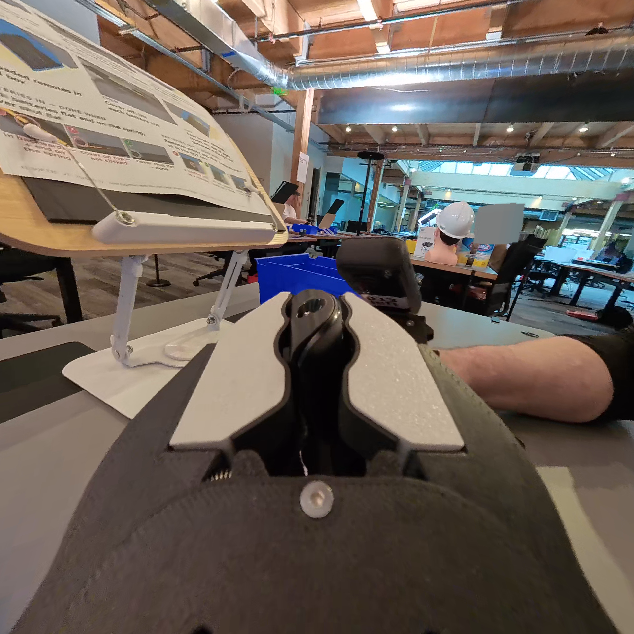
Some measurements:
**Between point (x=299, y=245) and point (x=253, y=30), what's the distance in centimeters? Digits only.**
328

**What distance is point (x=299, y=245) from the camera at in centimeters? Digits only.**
314

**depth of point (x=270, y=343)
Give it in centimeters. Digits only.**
9

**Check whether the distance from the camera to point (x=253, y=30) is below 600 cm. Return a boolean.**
True

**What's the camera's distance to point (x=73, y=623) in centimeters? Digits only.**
4

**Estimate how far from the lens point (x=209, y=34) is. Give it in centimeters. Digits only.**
288

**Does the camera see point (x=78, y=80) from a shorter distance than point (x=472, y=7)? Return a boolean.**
True

